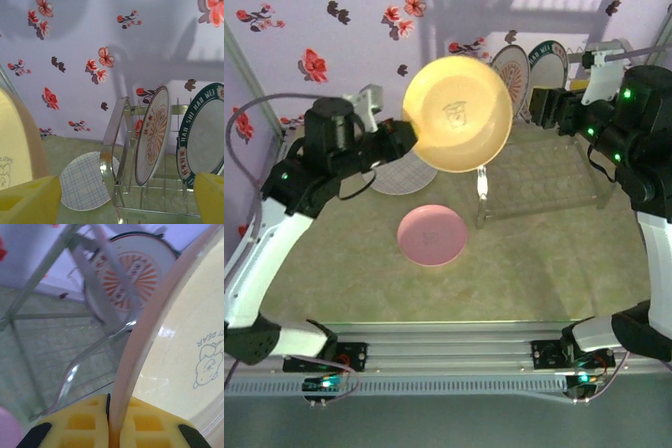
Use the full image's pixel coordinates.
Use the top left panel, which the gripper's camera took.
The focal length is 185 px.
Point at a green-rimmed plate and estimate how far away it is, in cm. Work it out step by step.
Position in the image: (208, 134)
Endpoints: (190, 188), (223, 84)
Size in the image = √((223 − 190)² + (188 − 84)²) = 109 px
Actual size ≈ 17.3 cm
Depth = focal length × actual size / size in the image = 185 × 17.3 / 109 = 29.4 cm
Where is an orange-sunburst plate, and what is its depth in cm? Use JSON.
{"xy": [153, 134], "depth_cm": 35.6}
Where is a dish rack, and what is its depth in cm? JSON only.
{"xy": [111, 130], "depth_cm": 32.0}
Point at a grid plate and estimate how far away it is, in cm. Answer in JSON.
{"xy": [82, 181], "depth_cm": 70.7}
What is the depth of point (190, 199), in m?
0.601
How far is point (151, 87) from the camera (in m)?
0.604
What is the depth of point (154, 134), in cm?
35.2
